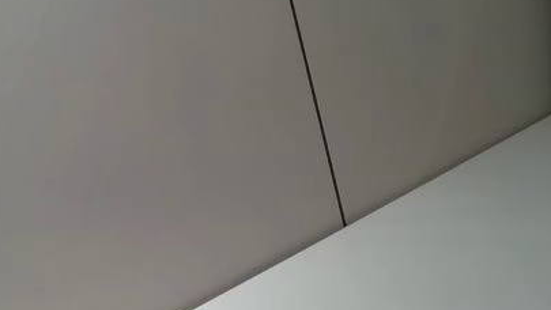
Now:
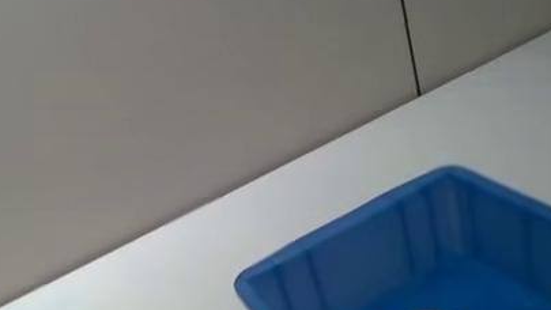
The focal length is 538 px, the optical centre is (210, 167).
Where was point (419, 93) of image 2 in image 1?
[344, 222]
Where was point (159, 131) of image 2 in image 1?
[77, 268]
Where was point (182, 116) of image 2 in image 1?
[102, 252]
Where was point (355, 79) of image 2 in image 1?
[279, 211]
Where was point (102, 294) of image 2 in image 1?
out of view
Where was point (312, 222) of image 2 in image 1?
out of view
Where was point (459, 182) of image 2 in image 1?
out of view
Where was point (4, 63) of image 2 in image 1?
out of view
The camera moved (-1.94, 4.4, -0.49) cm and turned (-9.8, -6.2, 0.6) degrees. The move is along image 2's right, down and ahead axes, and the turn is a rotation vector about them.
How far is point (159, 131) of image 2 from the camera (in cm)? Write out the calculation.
In image 1: (77, 268)
Lens distortion: small
Without the rotation = (77, 268) rotated by (9.8, 6.2, -0.6) degrees = (140, 175)
Parallax in y = 175 - 131 = 44 px
Pixels from centre = 175 - 167 = 8 px
Depth = (focal length · move down - pixels from centre · move ahead) / parallax = (538 · 4.4 - 8 · (-0.49)) / 44 = (2367.2 - (-3.92)) / 44 = 2371.12 / 44 = 53.9 cm
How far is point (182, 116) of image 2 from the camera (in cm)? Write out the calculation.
In image 1: (102, 252)
Lens distortion: small
Without the rotation = (102, 252) rotated by (9.8, 6.2, -0.6) degrees = (163, 159)
Parallax in y = 159 - 116 = 43 px
Pixels from centre = 159 - 167 = -8 px
Depth = (focal length · move down - pixels from centre · move ahead) / parallax = (538 · 4.4 - (-8) · (-0.49)) / 43 = (2367.2 - 3.92) / 43 = 2363.28 / 43 = 55.0 cm
